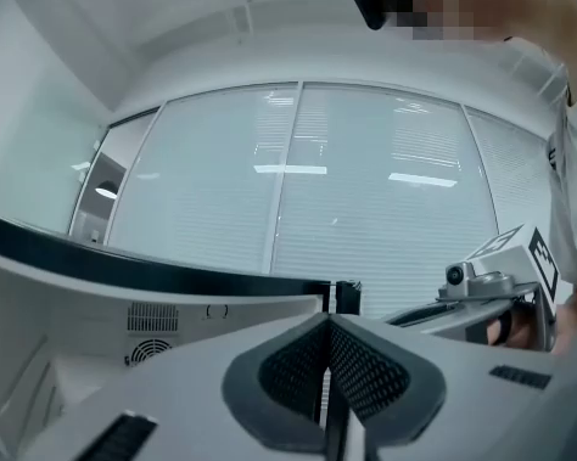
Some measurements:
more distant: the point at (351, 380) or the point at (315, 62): the point at (315, 62)
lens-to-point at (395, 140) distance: 30 inches
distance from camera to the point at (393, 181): 28 inches
